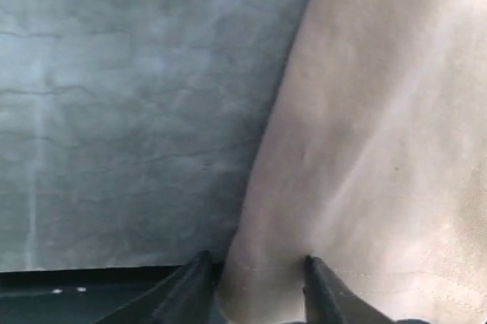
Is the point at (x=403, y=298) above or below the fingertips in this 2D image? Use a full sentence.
The point at (x=403, y=298) appears below the fingertips in the 2D image.

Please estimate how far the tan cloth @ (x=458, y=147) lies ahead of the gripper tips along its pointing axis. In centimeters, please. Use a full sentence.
Along the gripper's pointing direction, the tan cloth @ (x=458, y=147) lies ahead of the fingertips by 2.8 centimeters.

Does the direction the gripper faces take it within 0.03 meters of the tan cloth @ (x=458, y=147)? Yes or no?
no

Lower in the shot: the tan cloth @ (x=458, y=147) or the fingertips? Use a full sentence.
The fingertips are lower in the shot.

